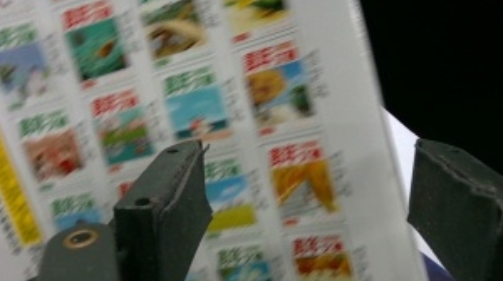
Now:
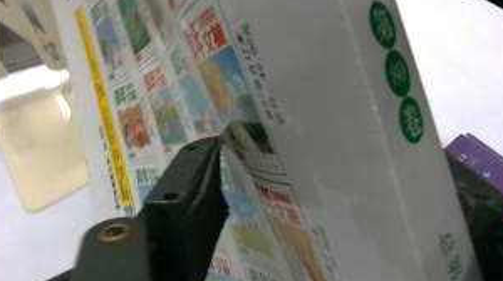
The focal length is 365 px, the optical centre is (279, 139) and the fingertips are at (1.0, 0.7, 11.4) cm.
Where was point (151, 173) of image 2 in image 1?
[81, 199]
